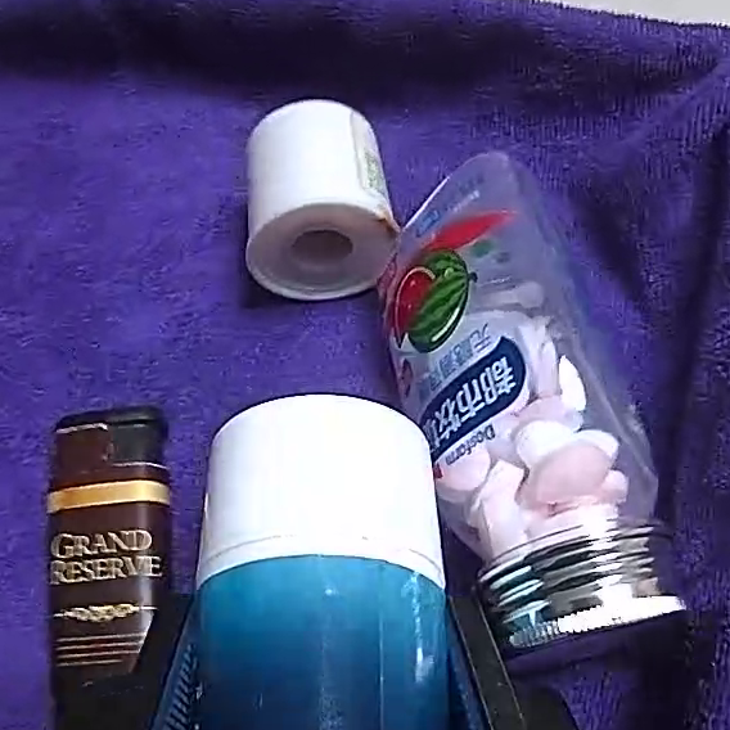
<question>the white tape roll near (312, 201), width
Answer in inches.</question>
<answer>1.1in or so.</answer>
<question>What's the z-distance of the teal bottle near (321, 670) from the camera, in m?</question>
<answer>0.092m.</answer>
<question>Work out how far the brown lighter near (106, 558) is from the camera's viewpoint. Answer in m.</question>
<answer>About 0.132m from the camera.</answer>
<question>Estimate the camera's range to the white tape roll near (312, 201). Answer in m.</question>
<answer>Somewhere near 0.141m.</answer>
